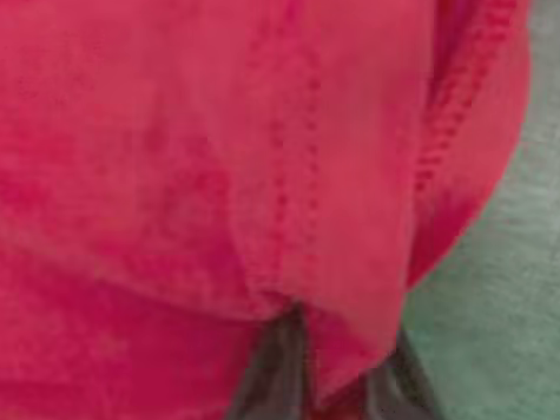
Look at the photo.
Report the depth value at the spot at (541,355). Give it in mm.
87 mm
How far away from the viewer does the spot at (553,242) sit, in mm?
87 mm
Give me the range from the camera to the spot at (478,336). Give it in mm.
87 mm
